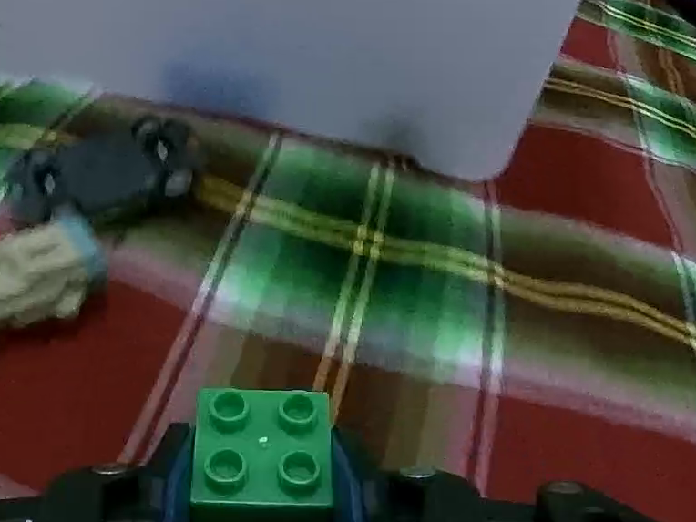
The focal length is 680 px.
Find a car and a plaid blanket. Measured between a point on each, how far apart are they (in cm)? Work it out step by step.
Car: pixel (110, 174), depth ≈ 20.2 cm
Plaid blanket: pixel (633, 310), depth ≈ 20.0 cm
Gap in the image plane ≈ 17.4 cm
Depth gap = 20.2 − 20.0 = 0.2 cm
Straight-line distance = √(gap in the image plane² + depth gap²) = √(17.4² + 0.2²) = 17.4 cm
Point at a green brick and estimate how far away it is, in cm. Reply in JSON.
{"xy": [261, 460], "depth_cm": 12.2}
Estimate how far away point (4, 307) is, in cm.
16.7
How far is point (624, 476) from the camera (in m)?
0.156
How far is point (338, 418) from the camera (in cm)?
16.7
